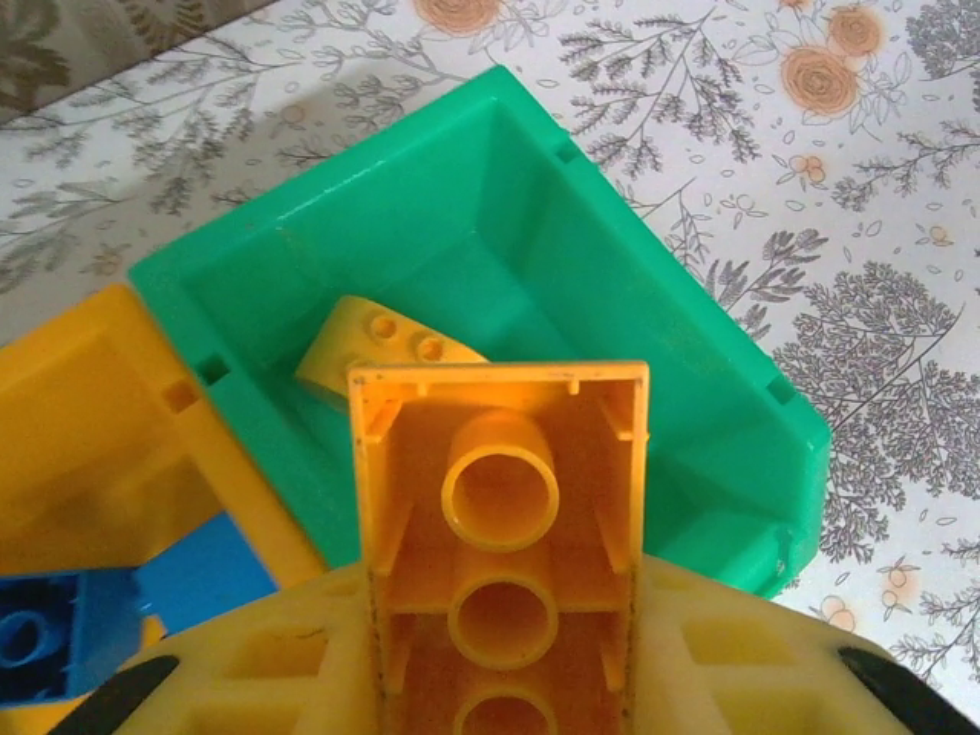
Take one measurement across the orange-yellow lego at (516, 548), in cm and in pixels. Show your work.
Real size ~ 3.1 cm
Edge pixels: (363, 548), (640, 548)
Size in pixels = 640 - 363 = 277 px
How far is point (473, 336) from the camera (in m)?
0.232
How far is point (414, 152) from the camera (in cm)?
16.8
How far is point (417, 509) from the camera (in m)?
0.078
